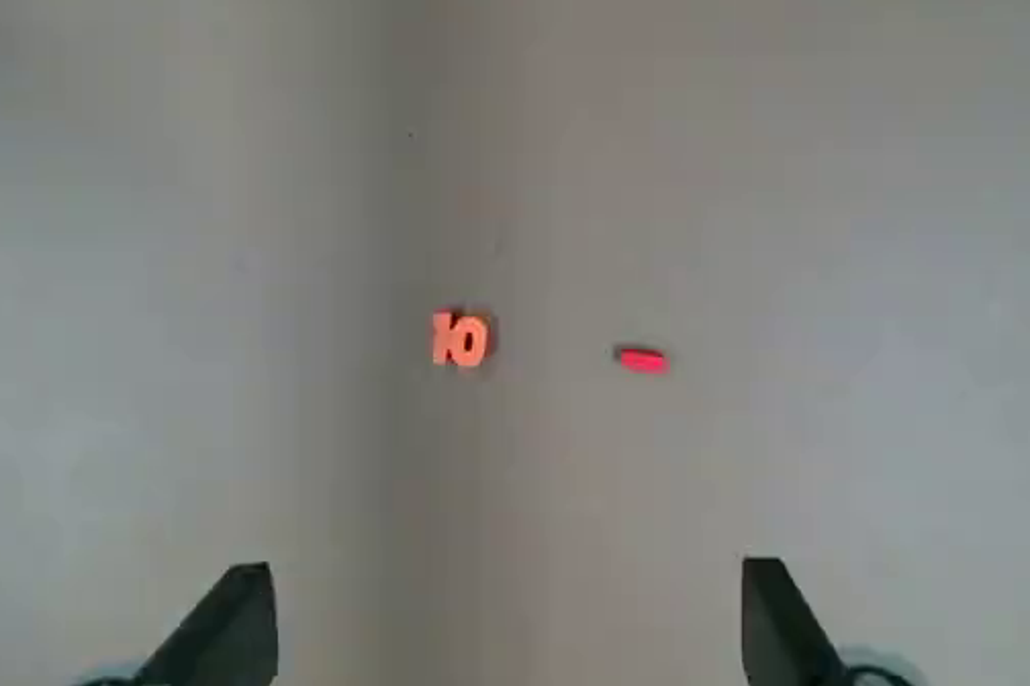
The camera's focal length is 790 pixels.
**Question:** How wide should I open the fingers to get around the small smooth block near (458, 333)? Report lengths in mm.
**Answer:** A grasp on the small smooth block near (458, 333) requires a jaw opening of about 39 mm.

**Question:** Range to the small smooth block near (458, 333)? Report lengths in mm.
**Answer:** Seen from the camera, the small smooth block near (458, 333) lies at a depth of 578 mm.

